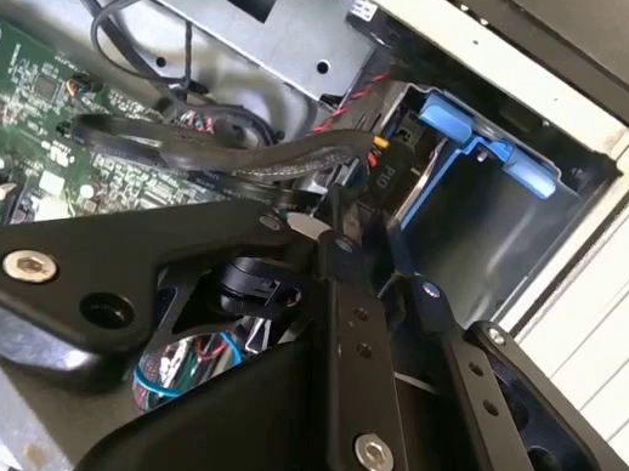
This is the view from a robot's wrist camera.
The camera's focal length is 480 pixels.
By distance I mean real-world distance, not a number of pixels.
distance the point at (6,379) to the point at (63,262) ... 1.8 cm
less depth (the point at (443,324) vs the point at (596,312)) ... the point at (443,324)
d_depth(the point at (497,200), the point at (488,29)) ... 8.6 cm
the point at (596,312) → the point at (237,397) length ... 32.9 cm
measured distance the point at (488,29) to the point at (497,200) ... 10.1 cm
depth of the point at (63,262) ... 7.4 cm
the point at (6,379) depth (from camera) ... 6.6 cm
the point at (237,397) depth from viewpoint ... 7.3 cm
